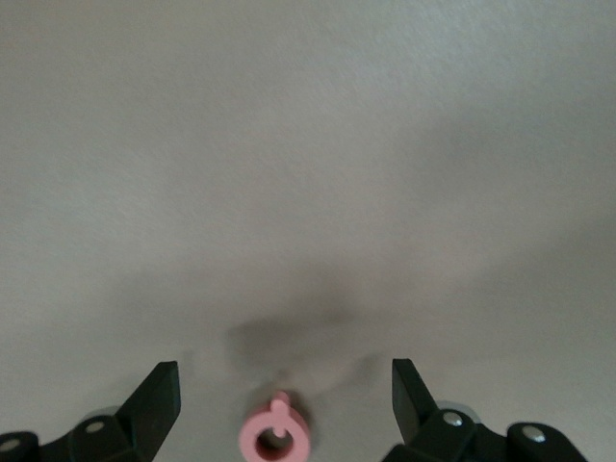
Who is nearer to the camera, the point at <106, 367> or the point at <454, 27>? the point at <454, 27>
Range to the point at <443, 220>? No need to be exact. 0.16 m
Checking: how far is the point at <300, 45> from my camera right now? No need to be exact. 0.16 m
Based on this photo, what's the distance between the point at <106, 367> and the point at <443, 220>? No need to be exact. 0.18 m
